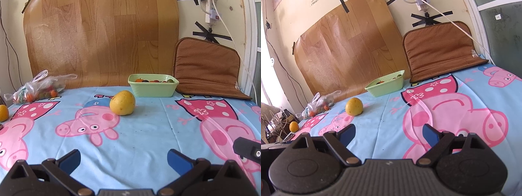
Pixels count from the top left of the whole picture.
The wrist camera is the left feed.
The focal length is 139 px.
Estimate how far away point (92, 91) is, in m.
0.536
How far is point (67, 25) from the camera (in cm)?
48.3
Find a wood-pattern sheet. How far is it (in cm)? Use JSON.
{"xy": [102, 37], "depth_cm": 51.1}
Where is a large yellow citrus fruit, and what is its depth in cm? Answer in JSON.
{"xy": [122, 102], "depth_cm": 31.9}
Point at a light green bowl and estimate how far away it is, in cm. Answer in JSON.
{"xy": [153, 87], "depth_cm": 42.0}
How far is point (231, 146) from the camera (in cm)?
22.5
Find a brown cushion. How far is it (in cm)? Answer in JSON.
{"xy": [206, 68], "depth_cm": 53.3}
